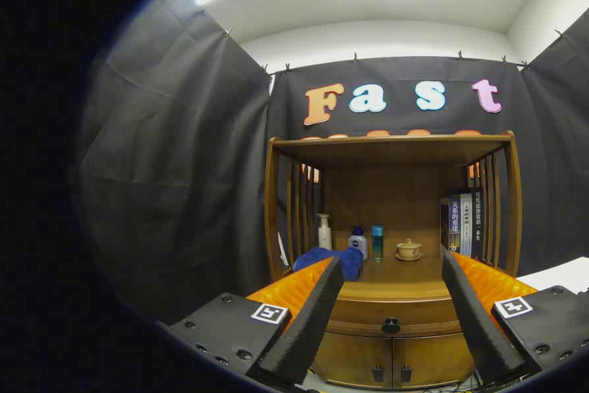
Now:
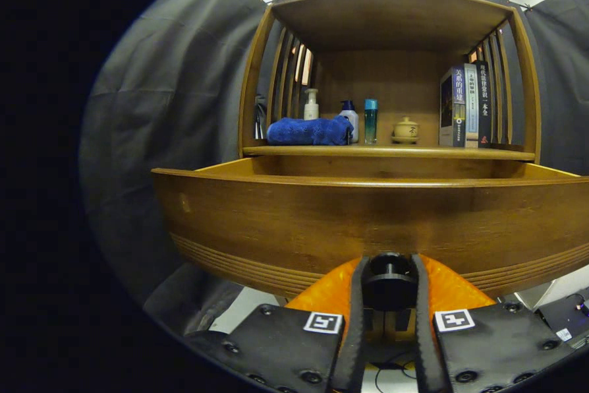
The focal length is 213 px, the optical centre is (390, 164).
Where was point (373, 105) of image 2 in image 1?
[379, 232]
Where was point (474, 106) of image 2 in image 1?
[467, 234]
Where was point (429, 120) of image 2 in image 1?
[430, 235]
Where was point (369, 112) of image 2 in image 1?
[376, 238]
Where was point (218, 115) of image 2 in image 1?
[232, 204]
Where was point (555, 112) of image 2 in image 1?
[554, 188]
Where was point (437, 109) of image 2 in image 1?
[437, 226]
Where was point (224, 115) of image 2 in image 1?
[238, 204]
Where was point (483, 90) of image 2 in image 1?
[476, 217]
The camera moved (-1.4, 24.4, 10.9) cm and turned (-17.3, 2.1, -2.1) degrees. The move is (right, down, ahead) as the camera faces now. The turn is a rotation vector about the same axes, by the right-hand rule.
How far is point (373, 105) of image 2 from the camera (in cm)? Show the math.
Same point in image 1: (379, 232)
Lens distortion: too large to triangulate
Depth ≈ 63.5 cm
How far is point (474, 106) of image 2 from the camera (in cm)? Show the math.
Same point in image 1: (467, 234)
Lens distortion: too large to triangulate
Depth ≈ 50.8 cm
